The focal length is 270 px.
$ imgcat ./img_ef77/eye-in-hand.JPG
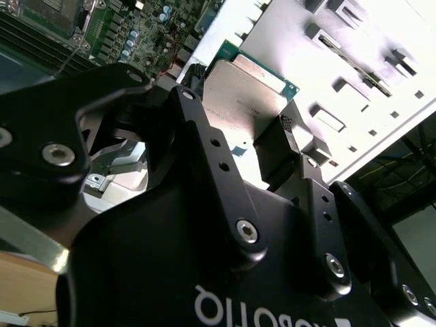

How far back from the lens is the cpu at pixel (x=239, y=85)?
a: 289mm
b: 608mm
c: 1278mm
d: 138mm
d

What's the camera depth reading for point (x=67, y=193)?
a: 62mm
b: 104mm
a

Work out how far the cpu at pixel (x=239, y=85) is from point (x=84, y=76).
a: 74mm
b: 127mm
a

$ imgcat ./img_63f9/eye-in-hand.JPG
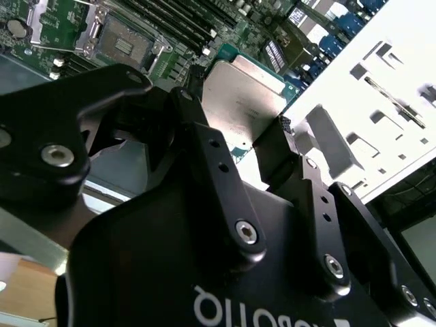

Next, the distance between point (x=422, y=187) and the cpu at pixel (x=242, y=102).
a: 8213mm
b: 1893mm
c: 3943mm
b

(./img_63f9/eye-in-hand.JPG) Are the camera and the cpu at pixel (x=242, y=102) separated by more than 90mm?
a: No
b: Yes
b

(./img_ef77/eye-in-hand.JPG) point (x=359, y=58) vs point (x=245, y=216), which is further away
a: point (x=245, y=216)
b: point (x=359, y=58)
b

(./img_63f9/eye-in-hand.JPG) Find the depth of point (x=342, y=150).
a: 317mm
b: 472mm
a

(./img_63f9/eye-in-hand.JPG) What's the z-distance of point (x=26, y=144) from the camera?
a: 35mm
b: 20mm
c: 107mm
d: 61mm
d

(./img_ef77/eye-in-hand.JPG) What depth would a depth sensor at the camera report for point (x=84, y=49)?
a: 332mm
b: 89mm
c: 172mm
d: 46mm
a

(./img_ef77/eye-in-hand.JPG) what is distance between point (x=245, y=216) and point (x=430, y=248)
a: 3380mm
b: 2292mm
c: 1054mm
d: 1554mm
d

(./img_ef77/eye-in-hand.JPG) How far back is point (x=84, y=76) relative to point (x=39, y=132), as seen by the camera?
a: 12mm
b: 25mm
b

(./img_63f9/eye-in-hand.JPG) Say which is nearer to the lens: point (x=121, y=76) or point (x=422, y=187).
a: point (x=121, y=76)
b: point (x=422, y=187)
a

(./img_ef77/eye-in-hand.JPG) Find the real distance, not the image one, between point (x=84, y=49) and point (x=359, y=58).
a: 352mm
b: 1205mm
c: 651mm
a

